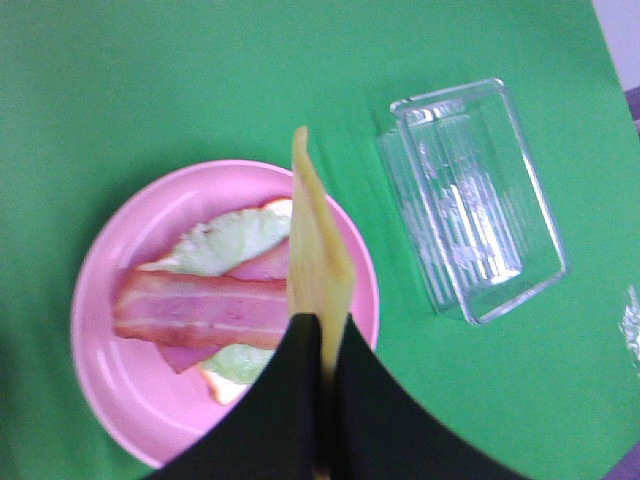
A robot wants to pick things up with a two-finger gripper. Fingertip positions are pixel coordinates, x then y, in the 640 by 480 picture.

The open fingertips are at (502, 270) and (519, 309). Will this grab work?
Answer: Yes

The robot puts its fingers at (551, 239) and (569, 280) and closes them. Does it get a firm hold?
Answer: No

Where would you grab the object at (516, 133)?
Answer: [[502, 266], [519, 312]]

